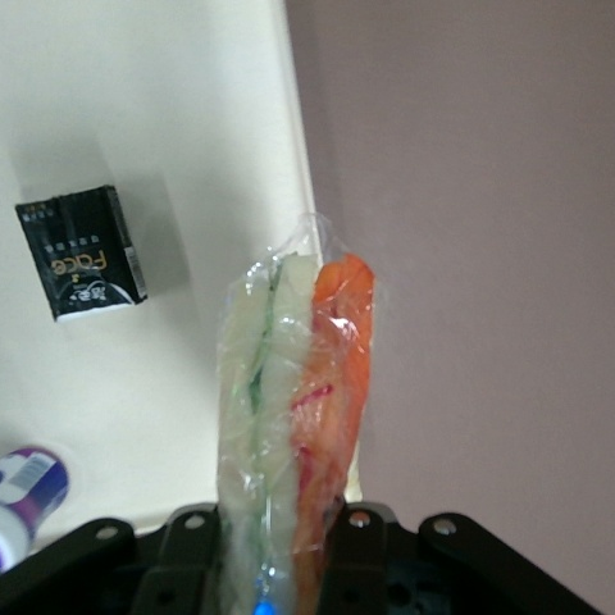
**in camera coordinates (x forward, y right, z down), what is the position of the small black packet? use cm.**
(28.8, -14.2, -3.2)

